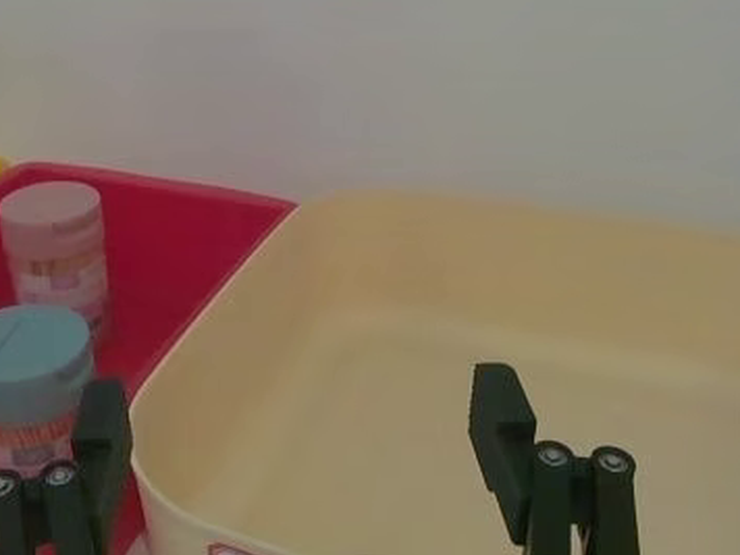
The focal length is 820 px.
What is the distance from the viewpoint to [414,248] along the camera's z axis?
17.42 inches

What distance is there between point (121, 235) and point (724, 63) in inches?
12.90

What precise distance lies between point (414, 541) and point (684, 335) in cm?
18.8

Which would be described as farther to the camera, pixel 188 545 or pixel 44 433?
pixel 44 433

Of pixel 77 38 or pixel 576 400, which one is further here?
pixel 77 38

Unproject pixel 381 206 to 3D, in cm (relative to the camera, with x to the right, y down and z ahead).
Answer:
(0.5, -3.8, 43.5)

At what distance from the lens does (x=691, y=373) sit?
1.427ft

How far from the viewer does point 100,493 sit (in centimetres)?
14.7

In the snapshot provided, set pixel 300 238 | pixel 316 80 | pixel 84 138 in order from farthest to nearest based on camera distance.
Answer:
pixel 84 138 > pixel 316 80 > pixel 300 238

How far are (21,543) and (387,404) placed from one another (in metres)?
0.276

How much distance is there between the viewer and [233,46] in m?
0.494

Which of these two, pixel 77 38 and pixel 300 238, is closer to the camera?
pixel 300 238

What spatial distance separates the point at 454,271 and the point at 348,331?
65 millimetres

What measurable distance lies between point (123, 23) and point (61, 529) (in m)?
0.435

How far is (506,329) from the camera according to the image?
0.450 meters

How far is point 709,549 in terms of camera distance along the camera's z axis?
1.132 feet

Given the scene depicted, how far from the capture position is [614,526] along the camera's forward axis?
14.9cm

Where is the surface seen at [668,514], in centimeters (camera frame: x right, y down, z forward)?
(12.1, 9.7, 35.9)

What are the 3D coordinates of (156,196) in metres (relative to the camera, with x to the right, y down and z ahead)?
(-0.116, -0.044, 0.434)

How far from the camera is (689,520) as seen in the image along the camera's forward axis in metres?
0.358

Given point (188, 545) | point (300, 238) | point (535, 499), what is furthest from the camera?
point (300, 238)

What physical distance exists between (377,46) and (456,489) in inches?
9.93

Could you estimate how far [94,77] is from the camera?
1.730ft
